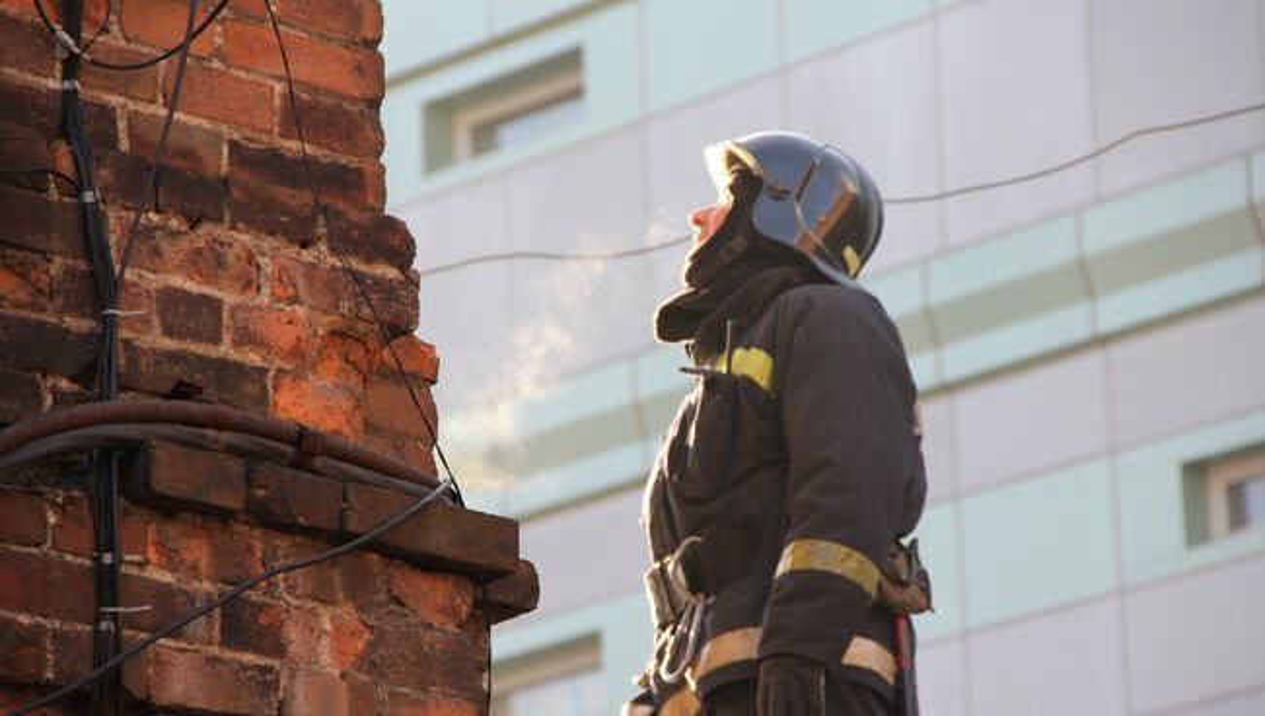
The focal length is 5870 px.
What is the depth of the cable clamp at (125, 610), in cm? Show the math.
Endpoints: (98, 610), (151, 609)
Real span ≈ 8.3 cm
Apparent span = √((151 - 98)² + (610 - 609)²) = 53 px
Depth = focal length × real span / apparent span = 5870 × 8.3 / 53 = 919.3 cm
